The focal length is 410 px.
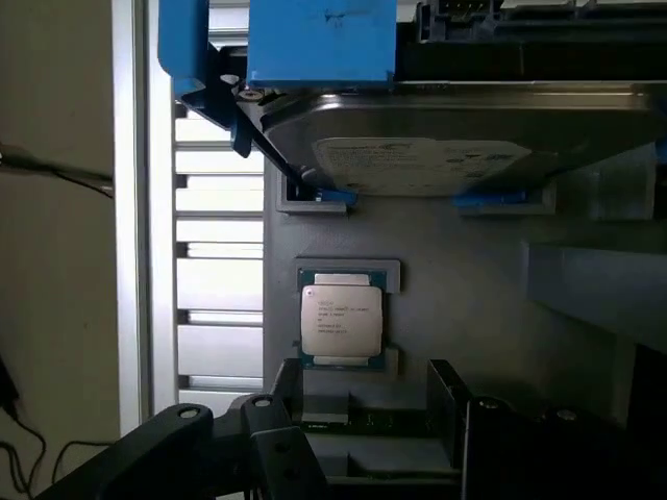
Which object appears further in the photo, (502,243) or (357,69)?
(502,243)

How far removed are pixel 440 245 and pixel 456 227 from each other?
13mm

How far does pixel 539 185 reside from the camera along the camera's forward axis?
0.175m

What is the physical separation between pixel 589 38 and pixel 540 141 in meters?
0.031

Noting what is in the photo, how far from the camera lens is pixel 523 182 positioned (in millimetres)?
165

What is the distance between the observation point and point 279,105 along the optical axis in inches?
3.44

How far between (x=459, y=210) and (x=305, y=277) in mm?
89

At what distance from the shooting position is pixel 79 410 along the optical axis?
44.65 inches

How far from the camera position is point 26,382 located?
1.143 metres

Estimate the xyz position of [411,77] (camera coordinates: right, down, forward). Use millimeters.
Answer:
(14, -32, 73)

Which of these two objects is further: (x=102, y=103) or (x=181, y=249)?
(x=102, y=103)

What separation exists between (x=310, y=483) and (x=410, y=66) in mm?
76

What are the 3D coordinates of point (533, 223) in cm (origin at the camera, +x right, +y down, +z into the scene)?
(10.7, -1.7, 21.8)

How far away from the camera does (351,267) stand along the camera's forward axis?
0.216 m

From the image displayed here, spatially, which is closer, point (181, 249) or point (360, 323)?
point (360, 323)

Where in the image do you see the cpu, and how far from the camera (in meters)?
(342,320), 0.214 meters

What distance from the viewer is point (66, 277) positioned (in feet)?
3.650

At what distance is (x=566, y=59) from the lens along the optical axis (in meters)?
0.072
